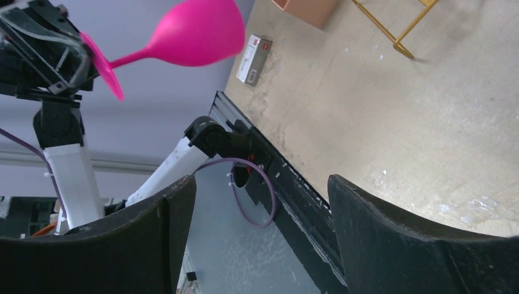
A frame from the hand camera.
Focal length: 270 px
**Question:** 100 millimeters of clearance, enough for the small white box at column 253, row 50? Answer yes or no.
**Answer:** yes

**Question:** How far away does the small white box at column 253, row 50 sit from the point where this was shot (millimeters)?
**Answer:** about 628 millimeters

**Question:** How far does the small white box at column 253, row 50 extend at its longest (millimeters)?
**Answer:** about 110 millimeters

